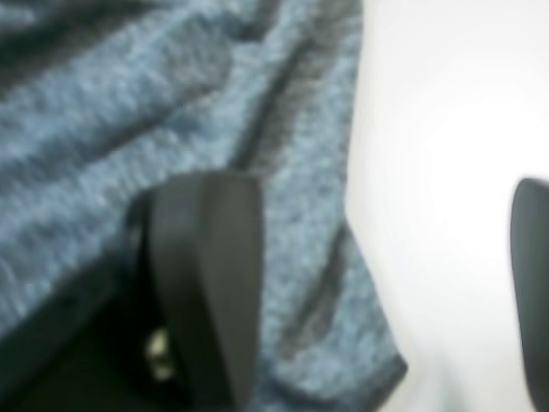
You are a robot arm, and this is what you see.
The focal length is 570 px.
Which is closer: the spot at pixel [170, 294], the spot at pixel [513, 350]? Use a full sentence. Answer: Looking at the spot at pixel [170, 294] and the spot at pixel [513, 350], what sits nearer the lens is the spot at pixel [170, 294].
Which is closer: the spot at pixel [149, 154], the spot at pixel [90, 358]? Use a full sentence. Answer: Looking at the spot at pixel [149, 154] and the spot at pixel [90, 358], what sits nearer the lens is the spot at pixel [90, 358].
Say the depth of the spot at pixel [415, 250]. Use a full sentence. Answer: Measured from the camera, the spot at pixel [415, 250] is 0.168 meters away.
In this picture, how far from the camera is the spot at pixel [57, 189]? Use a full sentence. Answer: Judging by eye, the spot at pixel [57, 189] is 0.185 meters from the camera.
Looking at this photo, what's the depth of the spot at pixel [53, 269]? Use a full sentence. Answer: The depth of the spot at pixel [53, 269] is 0.168 meters.
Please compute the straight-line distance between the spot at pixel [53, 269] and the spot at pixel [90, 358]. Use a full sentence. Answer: Measured in 3D, the distance from the spot at pixel [53, 269] to the spot at pixel [90, 358] is 0.096 meters.
